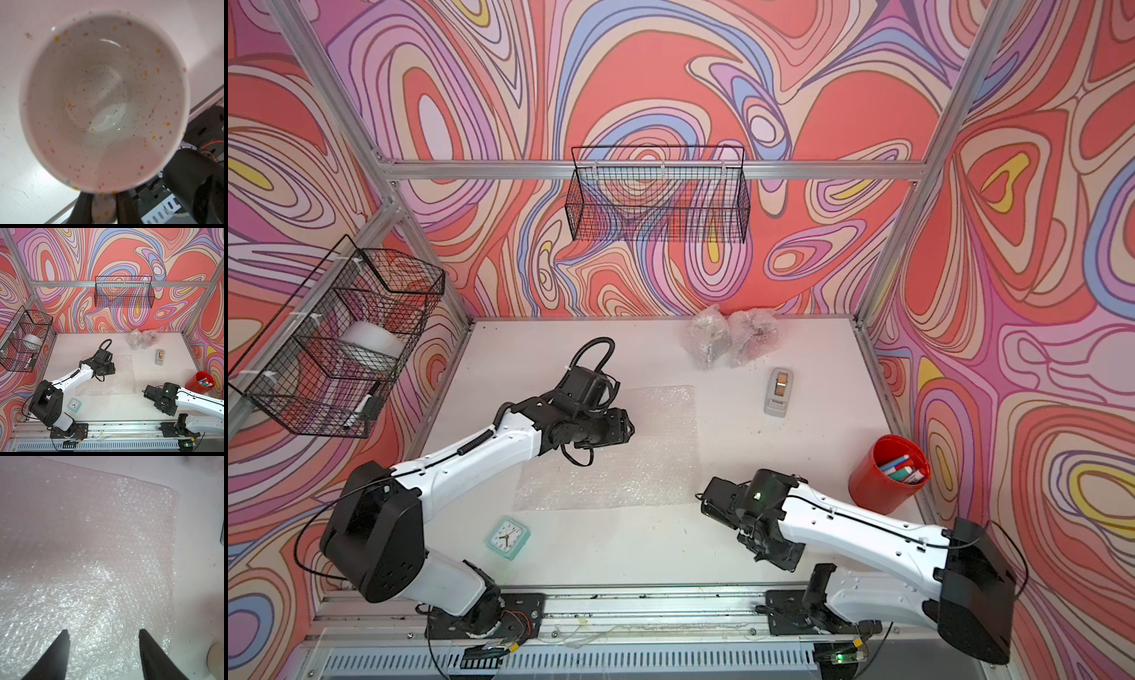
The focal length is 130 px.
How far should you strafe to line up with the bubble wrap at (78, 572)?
left: 1.4 inches

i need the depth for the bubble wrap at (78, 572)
~7.0 inches

